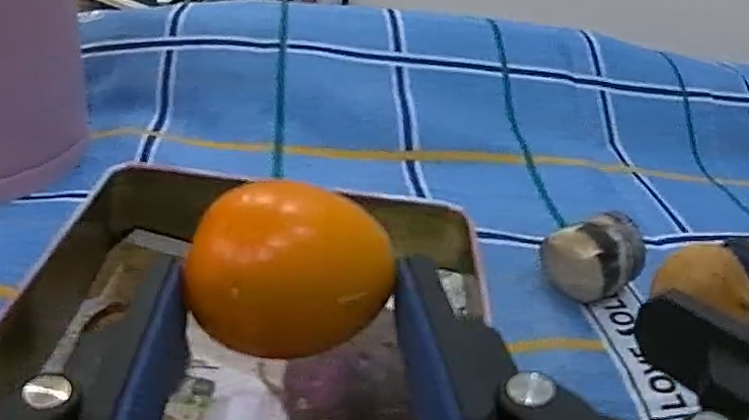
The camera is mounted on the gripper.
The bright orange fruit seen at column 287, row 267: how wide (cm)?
3.7 cm
